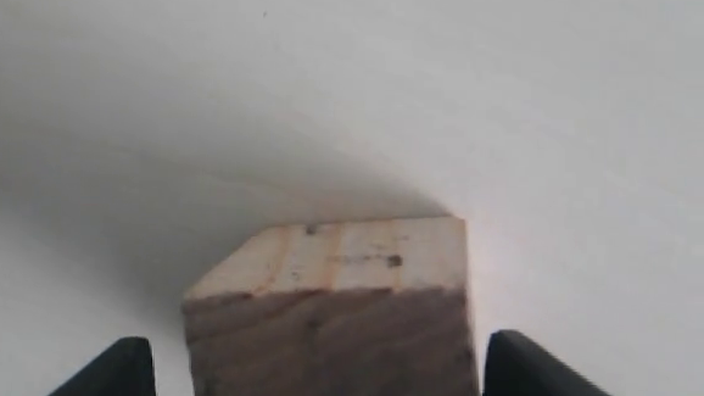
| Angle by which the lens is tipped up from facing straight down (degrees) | 14 |
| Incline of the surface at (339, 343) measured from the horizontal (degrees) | 1 |
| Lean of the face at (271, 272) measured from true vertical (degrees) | 1 |
